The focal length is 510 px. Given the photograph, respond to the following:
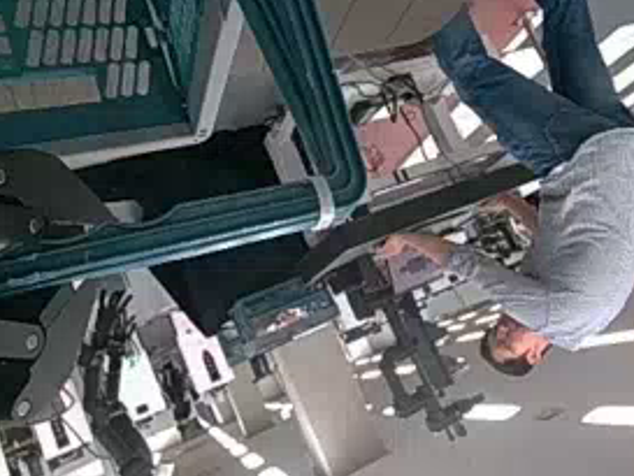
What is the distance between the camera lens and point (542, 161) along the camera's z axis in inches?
60.71

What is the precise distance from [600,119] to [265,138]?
1.465 meters

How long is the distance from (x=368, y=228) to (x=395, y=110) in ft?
2.301

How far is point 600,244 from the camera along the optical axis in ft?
4.718

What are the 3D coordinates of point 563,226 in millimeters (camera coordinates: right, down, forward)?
(732, -34, 1485)

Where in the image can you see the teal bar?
(154,238)

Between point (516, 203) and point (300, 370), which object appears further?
point (300, 370)

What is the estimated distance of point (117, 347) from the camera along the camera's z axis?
8.295 feet

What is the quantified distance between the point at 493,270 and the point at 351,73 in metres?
0.974

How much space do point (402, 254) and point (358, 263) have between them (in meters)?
0.201

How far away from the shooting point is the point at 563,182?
1.486 metres

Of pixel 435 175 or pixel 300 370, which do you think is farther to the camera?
pixel 300 370

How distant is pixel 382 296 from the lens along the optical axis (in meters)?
2.074

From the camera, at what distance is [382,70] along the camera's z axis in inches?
81.93

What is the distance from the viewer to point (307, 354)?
19.557 feet

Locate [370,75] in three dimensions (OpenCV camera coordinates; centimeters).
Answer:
(21.7, -65.5, 205.6)

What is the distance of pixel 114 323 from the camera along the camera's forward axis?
2.451m
